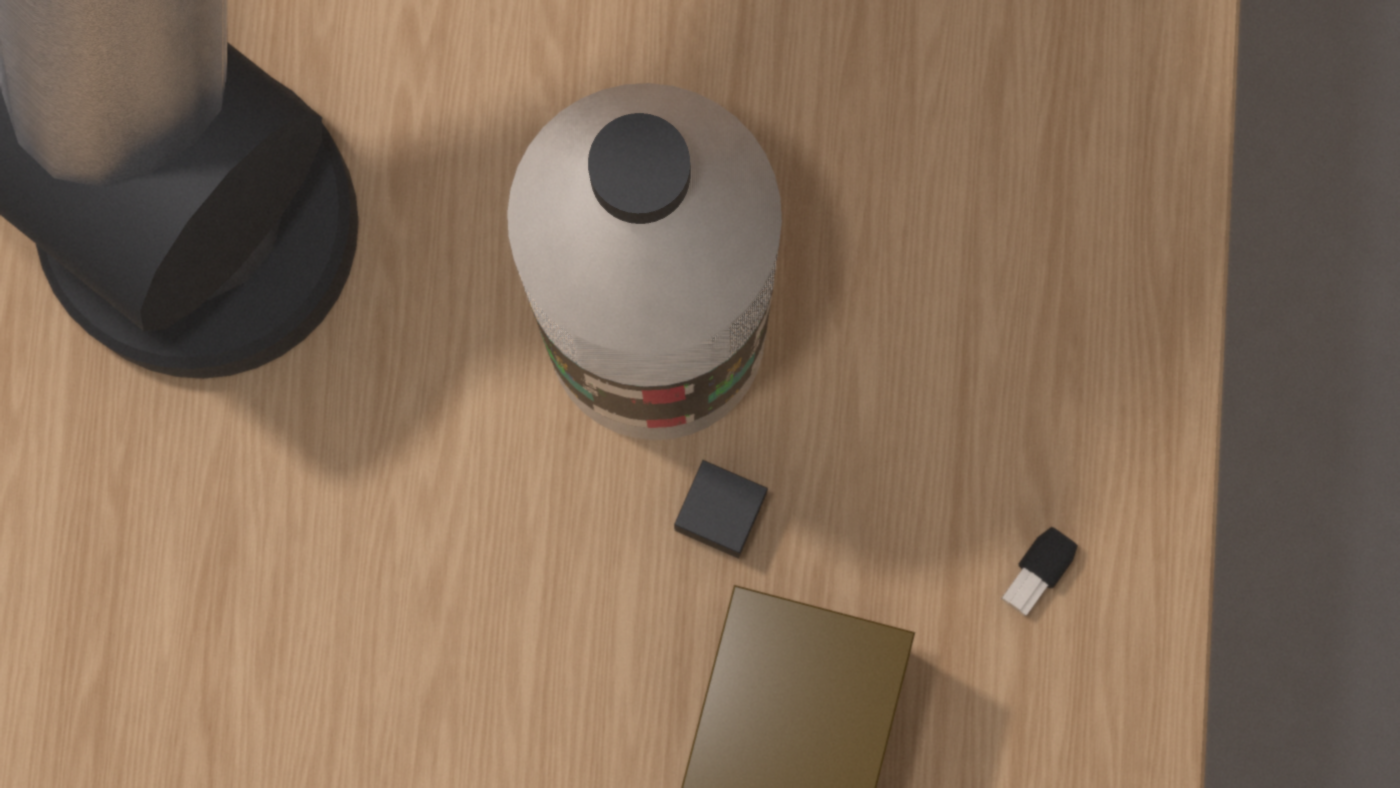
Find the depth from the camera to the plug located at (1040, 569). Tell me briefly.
That's 109 cm.
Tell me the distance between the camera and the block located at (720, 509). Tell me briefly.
The block located at (720, 509) sits about 108 cm away.
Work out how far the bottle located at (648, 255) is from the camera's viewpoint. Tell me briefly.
That's 84 cm.
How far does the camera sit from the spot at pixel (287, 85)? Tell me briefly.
The spot at pixel (287, 85) sits about 113 cm away.
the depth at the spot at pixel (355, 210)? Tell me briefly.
111 cm, roughly.
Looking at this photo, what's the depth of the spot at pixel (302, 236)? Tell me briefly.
Close to 108 cm.
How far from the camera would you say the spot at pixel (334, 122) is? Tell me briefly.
Its depth is about 113 cm.
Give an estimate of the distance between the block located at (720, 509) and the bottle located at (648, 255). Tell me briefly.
My estimate is 25 cm.
